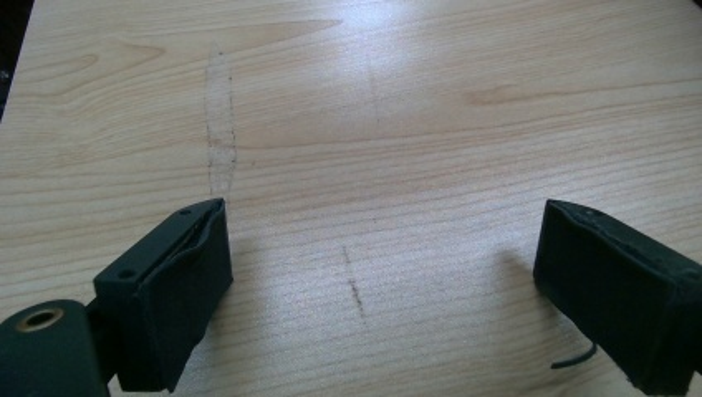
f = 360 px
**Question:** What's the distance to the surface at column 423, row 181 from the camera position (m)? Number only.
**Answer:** 0.117

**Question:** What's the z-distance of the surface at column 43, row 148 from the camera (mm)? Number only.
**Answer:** 124

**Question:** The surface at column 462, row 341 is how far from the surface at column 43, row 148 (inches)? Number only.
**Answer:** 5.9

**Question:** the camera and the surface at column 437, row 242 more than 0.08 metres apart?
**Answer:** Yes.

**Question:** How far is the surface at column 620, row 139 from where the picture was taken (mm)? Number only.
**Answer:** 124

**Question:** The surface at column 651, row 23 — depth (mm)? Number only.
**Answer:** 152

